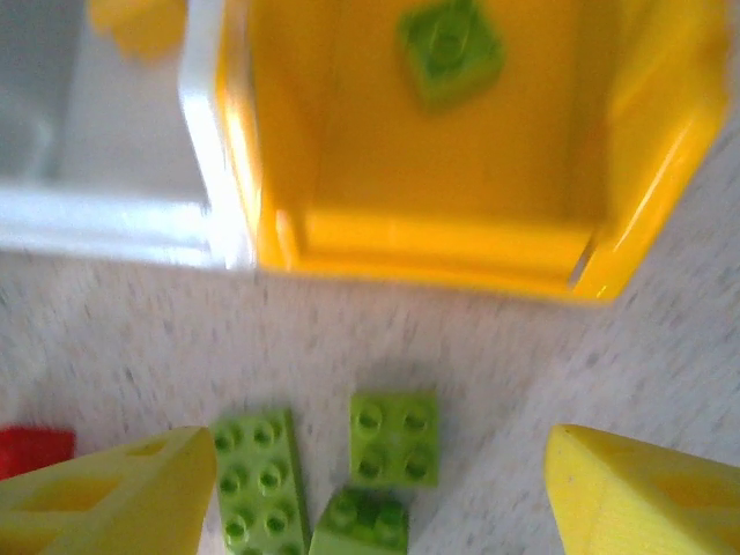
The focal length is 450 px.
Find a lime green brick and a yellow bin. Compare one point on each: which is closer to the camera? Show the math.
Lime green brick: at (450, 47), depth ≈ 17.2 cm
Yellow bin: at (416, 248), depth ≈ 14.5 cm
Compare the depths: 14.5 < 17.2
Closer to the camera: yellow bin
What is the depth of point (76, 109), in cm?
20.2
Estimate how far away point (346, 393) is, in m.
0.182
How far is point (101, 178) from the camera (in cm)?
19.8
